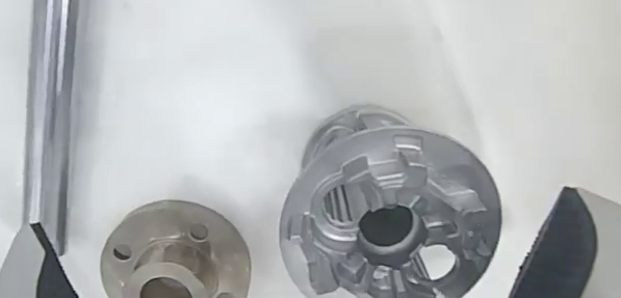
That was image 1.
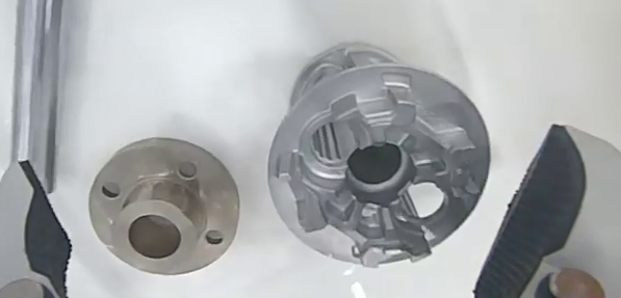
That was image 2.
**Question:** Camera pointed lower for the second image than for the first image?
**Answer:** yes

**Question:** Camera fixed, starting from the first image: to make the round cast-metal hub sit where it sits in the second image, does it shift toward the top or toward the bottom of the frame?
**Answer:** toward the top

